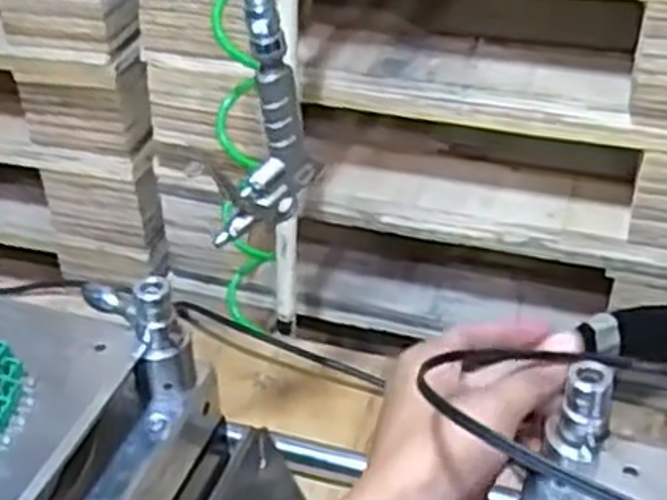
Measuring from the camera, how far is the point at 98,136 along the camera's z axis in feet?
3.361

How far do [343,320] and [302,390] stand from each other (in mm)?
165

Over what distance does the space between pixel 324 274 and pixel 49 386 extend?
57.1 cm

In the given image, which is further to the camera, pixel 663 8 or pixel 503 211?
pixel 503 211

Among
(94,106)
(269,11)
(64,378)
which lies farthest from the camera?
(94,106)

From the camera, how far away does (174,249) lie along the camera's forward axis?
3.471 feet

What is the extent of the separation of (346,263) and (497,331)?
591mm

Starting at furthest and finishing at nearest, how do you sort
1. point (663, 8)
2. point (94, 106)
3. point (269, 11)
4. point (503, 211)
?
point (94, 106) → point (503, 211) → point (663, 8) → point (269, 11)

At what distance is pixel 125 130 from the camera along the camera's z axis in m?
1.004

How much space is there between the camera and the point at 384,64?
878 mm

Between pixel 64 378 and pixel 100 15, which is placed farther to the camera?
pixel 100 15

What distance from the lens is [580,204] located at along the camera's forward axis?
0.906 m

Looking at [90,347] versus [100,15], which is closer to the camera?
[90,347]

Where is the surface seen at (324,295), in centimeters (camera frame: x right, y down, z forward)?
(-0.9, 4.7, 102.5)

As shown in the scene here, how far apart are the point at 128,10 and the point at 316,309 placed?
14.13 inches

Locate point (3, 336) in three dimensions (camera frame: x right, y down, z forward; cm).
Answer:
(-17.5, 4.6, 51.0)

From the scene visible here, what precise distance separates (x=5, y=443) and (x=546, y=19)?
0.688 metres

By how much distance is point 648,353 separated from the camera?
983 millimetres

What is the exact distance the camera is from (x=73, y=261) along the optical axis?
3.747ft

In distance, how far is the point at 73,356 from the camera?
0.497 m

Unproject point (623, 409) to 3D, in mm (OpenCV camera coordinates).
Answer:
(246, 135, 845)

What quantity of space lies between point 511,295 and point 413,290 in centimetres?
10.0

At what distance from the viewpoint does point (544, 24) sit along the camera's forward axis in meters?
0.946
